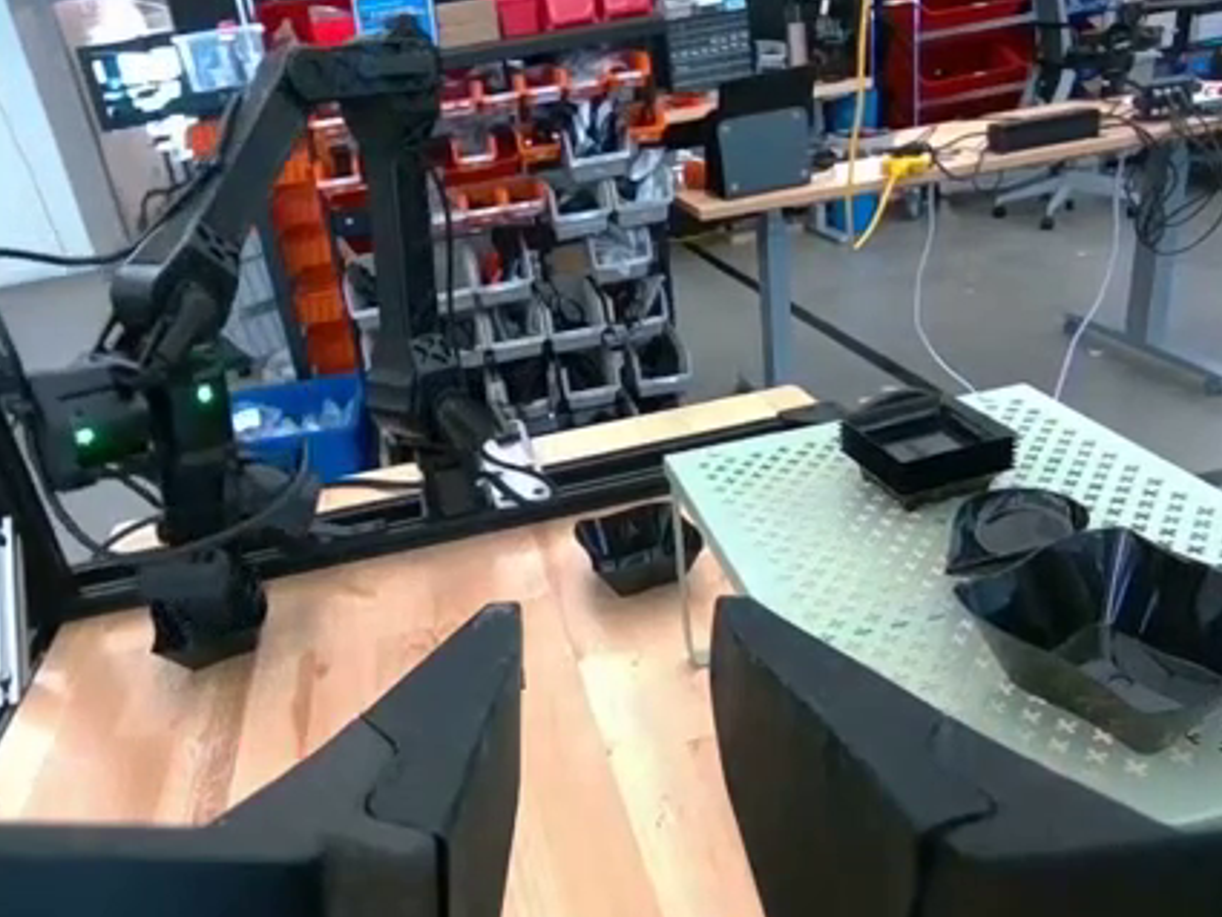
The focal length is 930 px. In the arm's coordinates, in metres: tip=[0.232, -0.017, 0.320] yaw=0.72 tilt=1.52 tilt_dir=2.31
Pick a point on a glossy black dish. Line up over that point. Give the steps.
Glossy black dish: pixel (1137, 633)
Where the gripper would land: below the image
Offset right in the image ≈ 0.197 m
Offset up in the image ≈ 0.206 m
Image right, in the arm's axes = (cos(yaw), sin(yaw)) = (cos(0.72), sin(0.72)) = (0.752, 0.659)
Image up, in the arm's axes = (-sin(yaw), cos(yaw)) = (-0.659, 0.752)
Move = offset right × image right + offset up × image up = 0.197 × (0.752, 0.659) + 0.206 × (-0.659, 0.752) = (0.012, 0.285) m
New position = tip + move = (0.232, -0.017) + (0.012, 0.285) = (0.244, 0.268) m
Distance to move = √(0.012² + 0.285²) = 0.285 m
Lined up before the move (within 0.02 m)? 0.285 ≥ 0.02, so no
